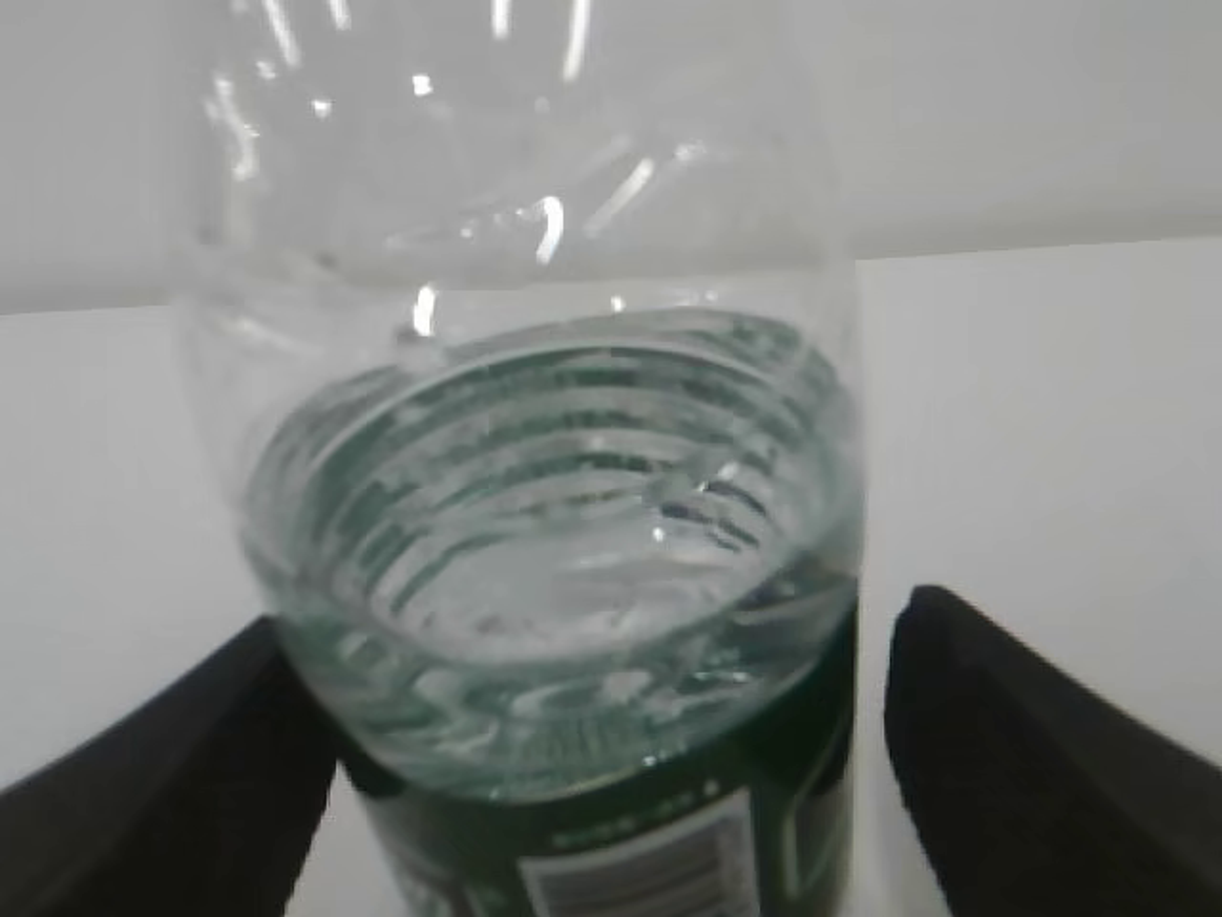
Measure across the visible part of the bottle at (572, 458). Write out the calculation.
True size: about 18.6 cm
Edge pixels: (216, 458), (860, 458)
Apparent size = 860 - 216 = 644 px
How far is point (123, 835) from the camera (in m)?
0.068
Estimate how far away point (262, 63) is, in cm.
34.7
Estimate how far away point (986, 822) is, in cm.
8.8
